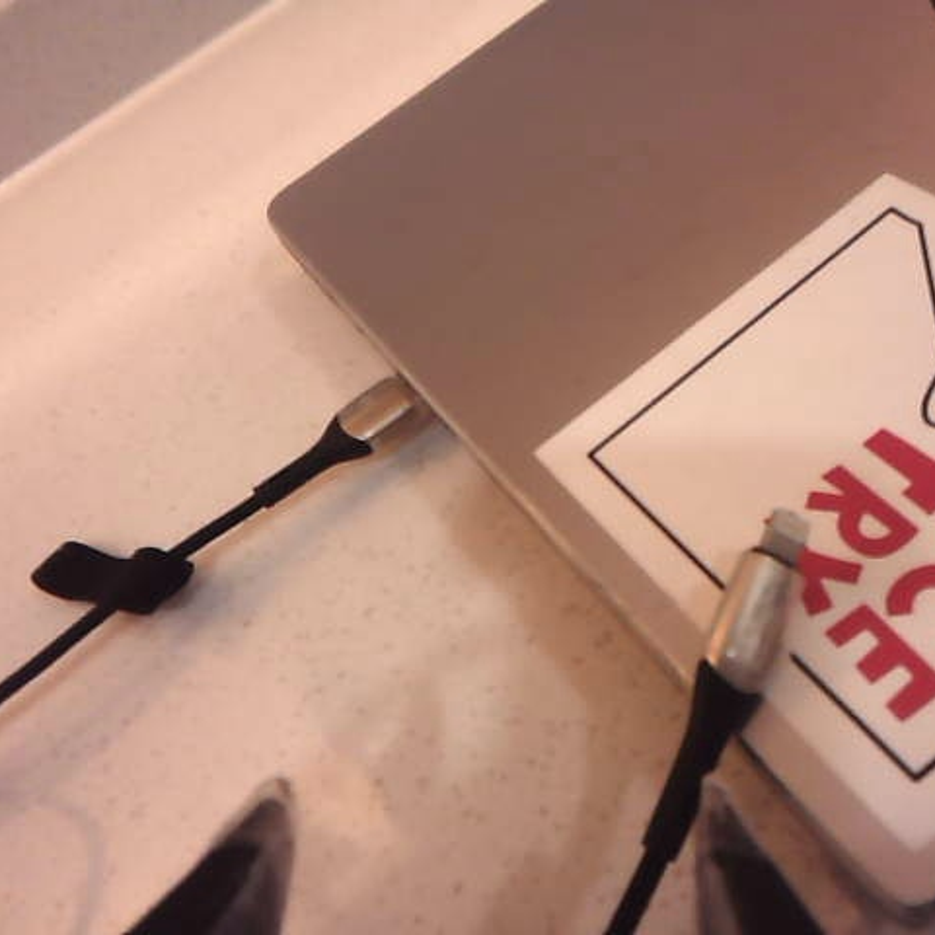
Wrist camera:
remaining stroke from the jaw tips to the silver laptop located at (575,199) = 14.5 centimetres
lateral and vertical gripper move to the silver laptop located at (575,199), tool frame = right: 0.9 centimetres; up: 3.5 centimetres
